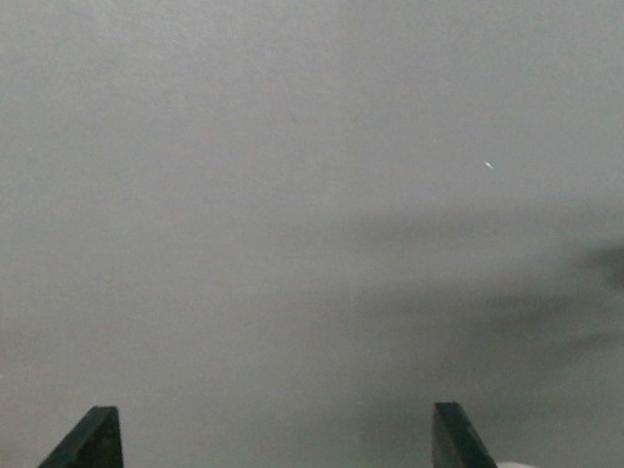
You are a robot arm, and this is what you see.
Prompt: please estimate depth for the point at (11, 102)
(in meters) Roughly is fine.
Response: 0.49

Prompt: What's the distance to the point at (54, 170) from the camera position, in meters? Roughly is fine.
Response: 0.51

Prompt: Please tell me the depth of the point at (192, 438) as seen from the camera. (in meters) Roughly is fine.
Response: 0.59

